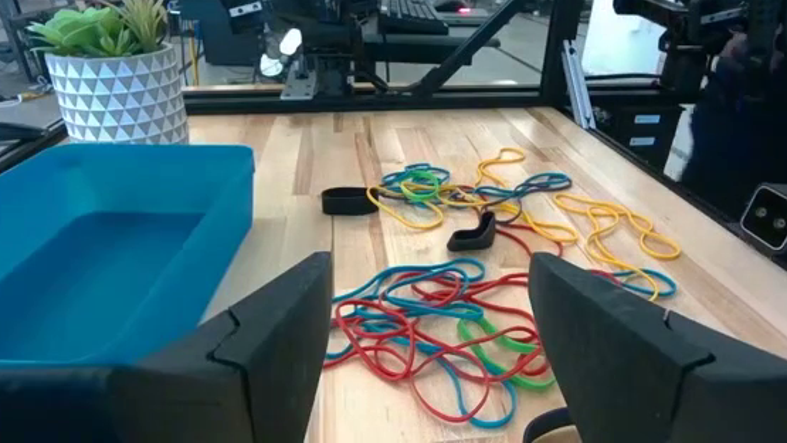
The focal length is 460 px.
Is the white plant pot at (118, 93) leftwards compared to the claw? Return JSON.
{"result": true}

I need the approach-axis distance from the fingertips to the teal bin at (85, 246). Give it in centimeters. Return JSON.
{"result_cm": 18.4}

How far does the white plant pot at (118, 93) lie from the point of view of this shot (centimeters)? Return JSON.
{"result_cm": 42.5}

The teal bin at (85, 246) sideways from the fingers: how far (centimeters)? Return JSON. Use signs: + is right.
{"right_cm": -22.0}

